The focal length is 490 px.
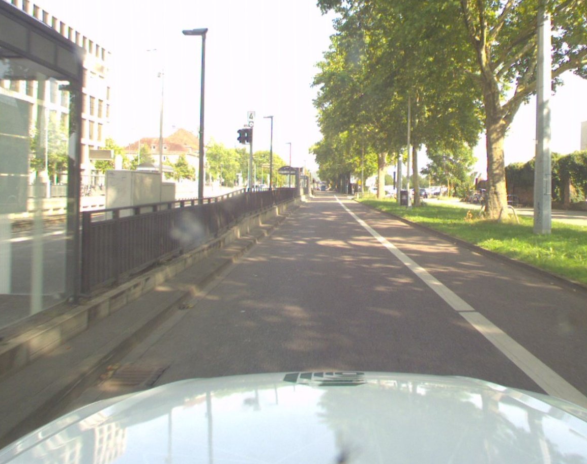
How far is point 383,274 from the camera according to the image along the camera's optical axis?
8665mm

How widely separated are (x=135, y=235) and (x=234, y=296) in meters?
1.60

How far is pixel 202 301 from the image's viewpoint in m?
6.81

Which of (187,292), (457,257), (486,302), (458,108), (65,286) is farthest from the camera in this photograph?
(458,108)

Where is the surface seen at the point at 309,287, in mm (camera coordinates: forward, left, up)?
(7581, -251, -810)

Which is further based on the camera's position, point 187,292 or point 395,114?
point 395,114

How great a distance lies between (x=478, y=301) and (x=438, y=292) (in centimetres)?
68

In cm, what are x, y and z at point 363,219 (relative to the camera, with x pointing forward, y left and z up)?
(2358, -340, 65)

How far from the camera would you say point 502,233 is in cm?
1436

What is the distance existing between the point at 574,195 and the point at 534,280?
26.4 metres

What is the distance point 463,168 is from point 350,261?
225 feet

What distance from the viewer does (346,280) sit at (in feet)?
26.5

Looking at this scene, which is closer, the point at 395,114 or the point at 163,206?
the point at 163,206

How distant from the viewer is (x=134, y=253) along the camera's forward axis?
6.63 m

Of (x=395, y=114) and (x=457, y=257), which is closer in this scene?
(x=457, y=257)

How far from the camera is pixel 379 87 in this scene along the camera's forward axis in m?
25.5

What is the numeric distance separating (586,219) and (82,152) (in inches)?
857

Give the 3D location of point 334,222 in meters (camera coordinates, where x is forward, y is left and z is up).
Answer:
(21.79, -1.84, 0.45)

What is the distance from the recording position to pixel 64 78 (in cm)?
499

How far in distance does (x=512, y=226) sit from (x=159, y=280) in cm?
1334

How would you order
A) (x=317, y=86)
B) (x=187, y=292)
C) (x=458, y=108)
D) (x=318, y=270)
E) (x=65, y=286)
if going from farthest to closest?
(x=317, y=86) → (x=458, y=108) → (x=318, y=270) → (x=187, y=292) → (x=65, y=286)

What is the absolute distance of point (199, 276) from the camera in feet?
26.7

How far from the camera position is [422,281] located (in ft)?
25.8
